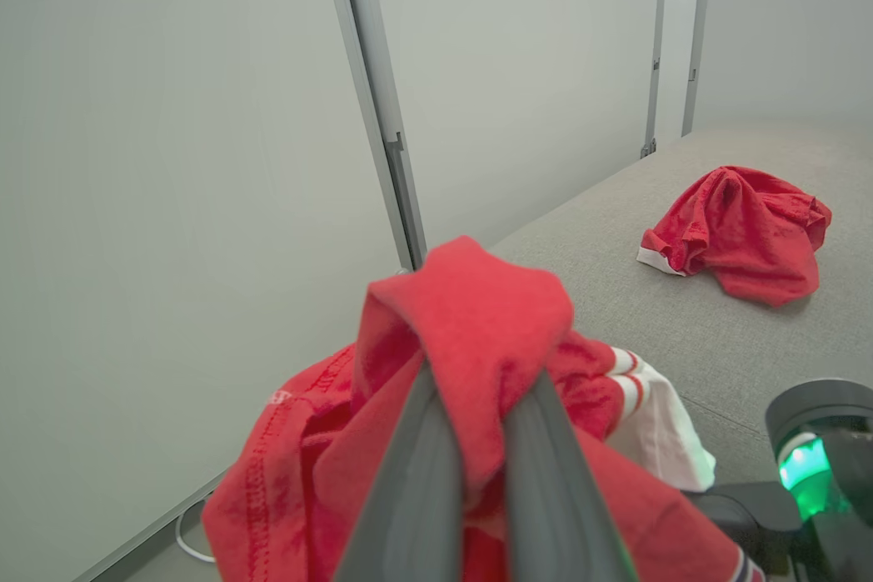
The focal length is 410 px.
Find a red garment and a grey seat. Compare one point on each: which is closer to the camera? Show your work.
Red garment: at (743, 226), depth ≈ 42.9 cm
Grey seat: at (735, 349), depth ≈ 38.6 cm
Depths: 38.6 < 42.9
Closer: grey seat
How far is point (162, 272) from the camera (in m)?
0.53
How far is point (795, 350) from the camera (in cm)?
37.4
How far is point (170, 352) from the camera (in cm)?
55.6
